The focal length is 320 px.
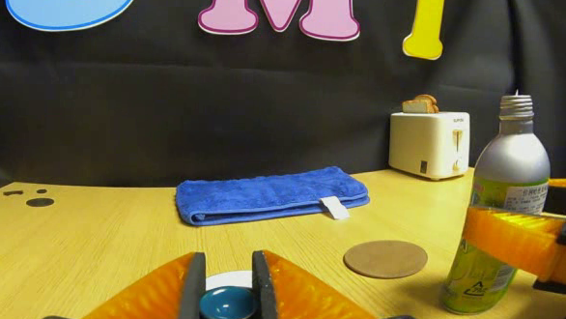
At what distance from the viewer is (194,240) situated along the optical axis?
397 millimetres

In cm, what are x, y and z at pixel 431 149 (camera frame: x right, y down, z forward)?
(33.4, -1.5, 64.2)

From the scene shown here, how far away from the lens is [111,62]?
0.49 meters

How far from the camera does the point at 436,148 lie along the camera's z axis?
630 mm

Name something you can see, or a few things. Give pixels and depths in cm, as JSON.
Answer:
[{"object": "teal teacup lid", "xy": [228, 306], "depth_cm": 10.3}, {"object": "white toaster", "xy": [429, 143], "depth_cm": 64.6}, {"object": "folded blue towel", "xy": [271, 194], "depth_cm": 53.8}, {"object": "round brown coaster", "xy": [385, 259], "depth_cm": 31.9}]

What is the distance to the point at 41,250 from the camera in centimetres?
28.6

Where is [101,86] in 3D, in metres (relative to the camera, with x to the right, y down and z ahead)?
(-0.347, -0.154, 0.506)

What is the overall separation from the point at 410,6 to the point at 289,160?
535 mm

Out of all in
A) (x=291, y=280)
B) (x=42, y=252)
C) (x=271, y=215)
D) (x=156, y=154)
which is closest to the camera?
(x=291, y=280)

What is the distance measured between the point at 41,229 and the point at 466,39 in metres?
1.09

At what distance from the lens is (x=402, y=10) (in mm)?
645

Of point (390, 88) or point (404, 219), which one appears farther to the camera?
point (390, 88)

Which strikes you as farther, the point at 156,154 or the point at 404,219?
the point at 156,154

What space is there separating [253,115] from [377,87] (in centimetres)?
31.1

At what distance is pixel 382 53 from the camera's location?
2.209ft

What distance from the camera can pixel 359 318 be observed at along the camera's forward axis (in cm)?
8.7

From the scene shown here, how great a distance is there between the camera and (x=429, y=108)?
682 mm

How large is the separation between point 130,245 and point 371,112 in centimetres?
60.7
